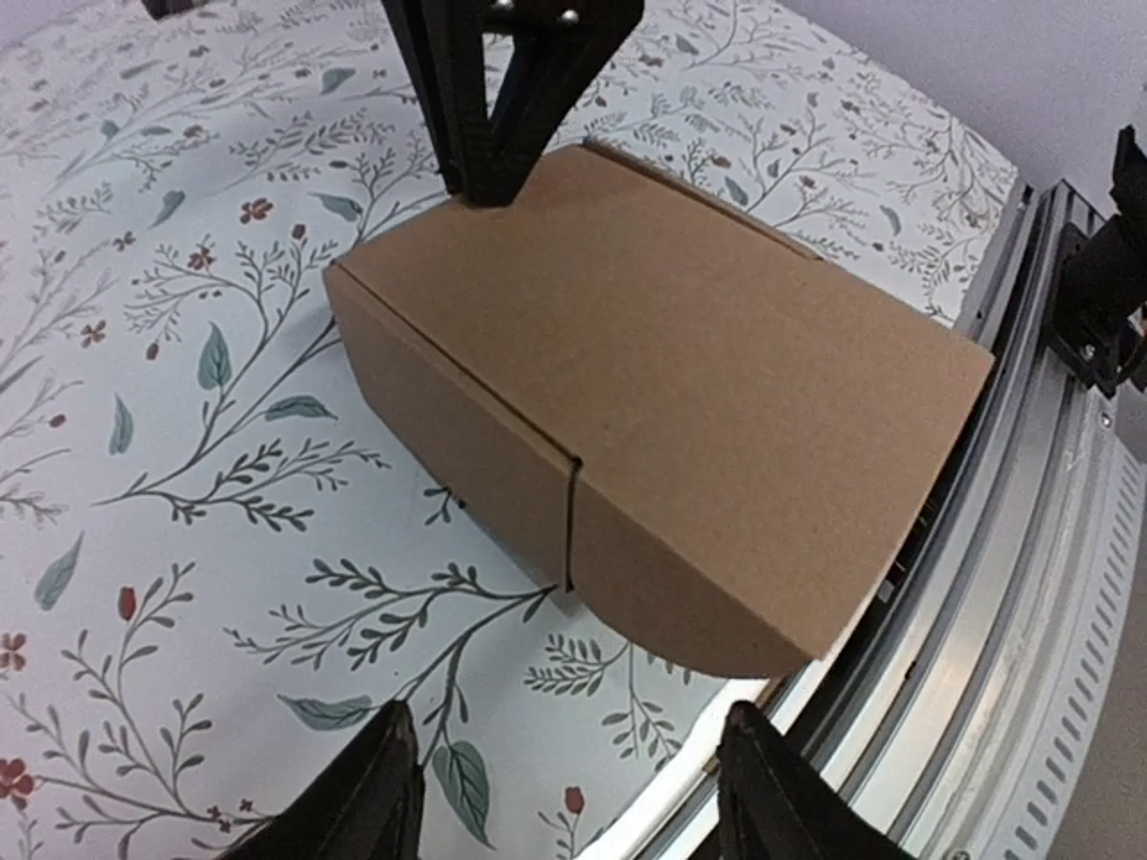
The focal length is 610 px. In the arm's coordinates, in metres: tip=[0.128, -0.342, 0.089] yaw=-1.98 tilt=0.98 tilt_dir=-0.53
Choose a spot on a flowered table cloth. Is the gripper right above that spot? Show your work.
Flowered table cloth: at (237, 568)
Going straight down, the gripper lands at: (519, 739)
Offset right in the picture ~ -0.093 m
Offset up in the picture ~ 0.046 m
Picture right, in the arm's axes = (cos(yaw), sin(yaw)) = (cos(-1.98), sin(-1.98)) = (-0.398, -0.917)
Picture up, in the arm's axes = (-sin(yaw), cos(yaw)) = (0.917, -0.398)
Move = offset right * picture right + offset up * picture up = -0.093 * (-0.398, -0.917) + 0.046 * (0.917, -0.398) = (0.079, 0.067) m
New position = tip + move = (0.128, -0.342) + (0.079, 0.067) = (0.207, -0.275) m
Length of the move = sqrt(0.079**2 + 0.067**2) = 0.104 m
Lined up (within 0.02 m)? 0.104 >= 0.02, so no
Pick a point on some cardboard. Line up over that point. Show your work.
Cardboard: at (699, 421)
Going straight down, the gripper lands at: (519, 739)
Offset right in the picture ~ 0.028 m
Offset up in the picture ~ 0.062 m
Picture right, in the arm's axes = (cos(yaw), sin(yaw)) = (cos(-1.98), sin(-1.98)) = (-0.398, -0.917)
Picture up, in the arm's axes = (-sin(yaw), cos(yaw)) = (0.917, -0.398)
Move = offset right * picture right + offset up * picture up = 0.028 * (-0.398, -0.917) + 0.062 * (0.917, -0.398) = (0.046, -0.050) m
New position = tip + move = (0.128, -0.342) + (0.046, -0.050) = (0.174, -0.392) m
Length of the move = sqrt(0.046**2 + (-0.050)**2) = 0.068 m
Lined up before the move (within 0.02 m)? 0.068 >= 0.02, so no
